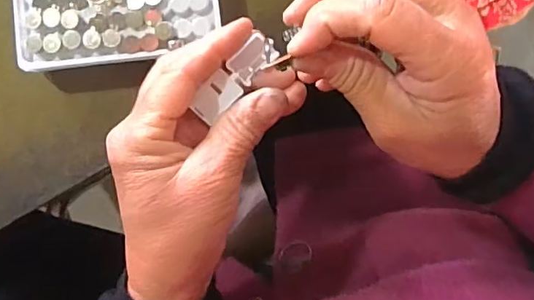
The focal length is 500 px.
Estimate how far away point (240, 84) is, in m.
0.269
